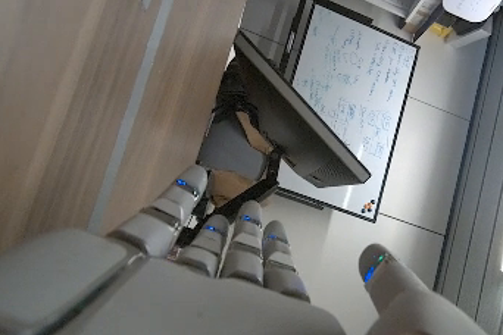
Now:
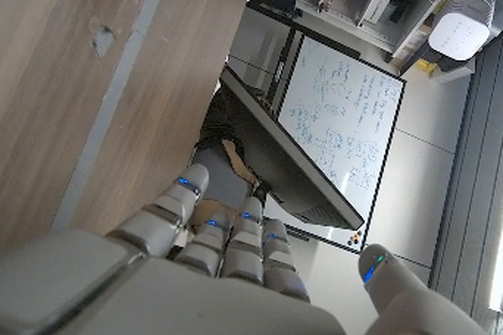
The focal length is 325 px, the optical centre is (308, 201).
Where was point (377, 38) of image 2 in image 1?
[389, 3]
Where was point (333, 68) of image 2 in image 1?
[344, 36]
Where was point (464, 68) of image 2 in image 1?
[480, 30]
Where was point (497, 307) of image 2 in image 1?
out of view
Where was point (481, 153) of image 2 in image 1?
[497, 119]
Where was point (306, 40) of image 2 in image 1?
[317, 8]
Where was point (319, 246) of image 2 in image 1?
[333, 215]
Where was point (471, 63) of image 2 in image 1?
[488, 26]
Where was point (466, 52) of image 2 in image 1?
[482, 13]
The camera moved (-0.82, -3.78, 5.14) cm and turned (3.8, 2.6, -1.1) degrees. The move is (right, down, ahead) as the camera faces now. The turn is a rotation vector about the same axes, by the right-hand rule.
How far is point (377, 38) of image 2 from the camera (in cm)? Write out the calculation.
In image 1: (389, 3)
Lens distortion: small, but non-square pixels can throw off triangulation
Estimated depth: about 236.6 cm
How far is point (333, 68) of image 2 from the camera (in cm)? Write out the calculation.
In image 1: (344, 36)
Lens distortion: small, but non-square pixels can throw off triangulation
Estimated depth: about 220.8 cm
